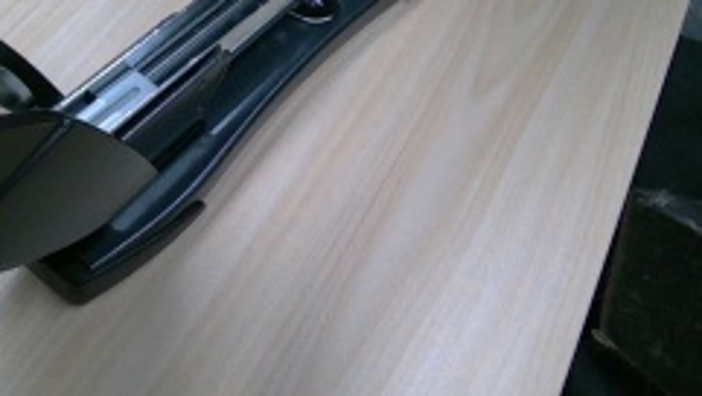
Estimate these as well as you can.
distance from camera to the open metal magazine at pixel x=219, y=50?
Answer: 18.2 cm
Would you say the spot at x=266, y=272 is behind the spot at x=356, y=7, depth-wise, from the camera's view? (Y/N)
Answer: N
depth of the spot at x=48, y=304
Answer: 17.5 cm
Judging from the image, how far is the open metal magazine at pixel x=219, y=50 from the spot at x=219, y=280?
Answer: 7.0 cm
